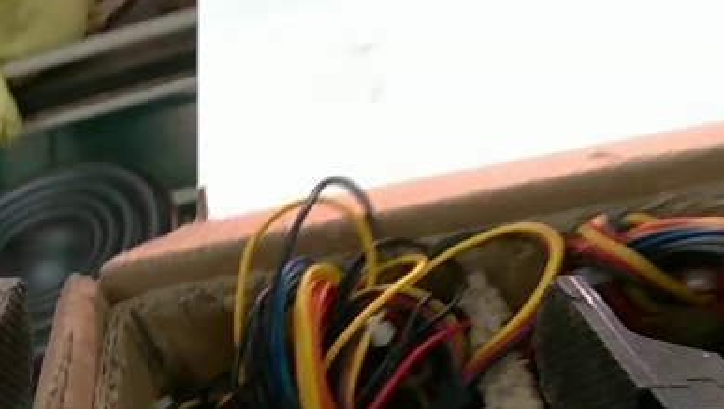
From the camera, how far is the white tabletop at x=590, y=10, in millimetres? around 756 millimetres
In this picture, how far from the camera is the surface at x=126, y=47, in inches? around 54.1 inches
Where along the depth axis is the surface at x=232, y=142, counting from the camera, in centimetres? around 70.5 centimetres
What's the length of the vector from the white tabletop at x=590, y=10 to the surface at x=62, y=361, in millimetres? around 661 millimetres
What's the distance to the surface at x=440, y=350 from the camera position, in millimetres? around 203 millimetres
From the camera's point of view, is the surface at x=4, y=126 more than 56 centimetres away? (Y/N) Y
